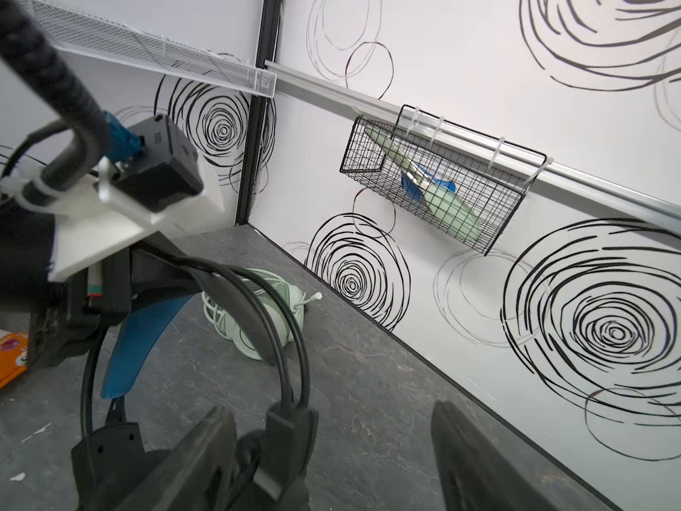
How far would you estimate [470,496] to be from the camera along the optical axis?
0.073 metres

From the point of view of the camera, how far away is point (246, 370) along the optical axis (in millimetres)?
478

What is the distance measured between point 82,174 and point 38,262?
75mm

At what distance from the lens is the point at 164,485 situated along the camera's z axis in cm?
6.1

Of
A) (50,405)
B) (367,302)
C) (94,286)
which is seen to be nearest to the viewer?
(94,286)

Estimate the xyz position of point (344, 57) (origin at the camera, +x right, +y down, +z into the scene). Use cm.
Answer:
(0.8, -42.1, 64.7)

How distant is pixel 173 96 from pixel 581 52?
76.1cm

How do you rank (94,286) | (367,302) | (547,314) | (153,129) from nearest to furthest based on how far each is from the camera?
1. (153,129)
2. (94,286)
3. (547,314)
4. (367,302)

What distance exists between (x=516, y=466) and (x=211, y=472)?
0.605m

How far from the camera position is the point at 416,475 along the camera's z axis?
42.7 cm

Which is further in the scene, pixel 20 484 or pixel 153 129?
pixel 20 484

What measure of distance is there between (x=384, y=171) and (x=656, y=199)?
1.326 feet

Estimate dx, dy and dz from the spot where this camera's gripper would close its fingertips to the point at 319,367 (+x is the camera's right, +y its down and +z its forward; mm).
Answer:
(-36, 144, 436)

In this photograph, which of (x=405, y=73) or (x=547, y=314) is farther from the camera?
(x=405, y=73)

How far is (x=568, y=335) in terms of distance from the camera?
516 mm

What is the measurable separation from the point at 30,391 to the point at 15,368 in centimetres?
3.2

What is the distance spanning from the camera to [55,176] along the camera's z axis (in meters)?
0.114

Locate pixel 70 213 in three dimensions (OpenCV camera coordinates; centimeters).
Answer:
(-14.4, -2.1, 14.7)

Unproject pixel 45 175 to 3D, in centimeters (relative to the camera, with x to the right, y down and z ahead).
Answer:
(-12.3, -3.1, 11.5)

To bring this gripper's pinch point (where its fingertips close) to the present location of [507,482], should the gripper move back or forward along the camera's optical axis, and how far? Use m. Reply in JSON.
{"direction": "back", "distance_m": 0.033}

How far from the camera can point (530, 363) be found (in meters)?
0.557

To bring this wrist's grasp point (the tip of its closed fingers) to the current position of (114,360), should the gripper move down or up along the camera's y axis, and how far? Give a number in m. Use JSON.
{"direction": "down", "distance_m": 0.026}

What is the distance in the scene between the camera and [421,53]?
1.804 ft

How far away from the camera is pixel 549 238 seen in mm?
502

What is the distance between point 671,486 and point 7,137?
120.9 cm

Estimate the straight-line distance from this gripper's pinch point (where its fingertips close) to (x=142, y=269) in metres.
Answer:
0.157
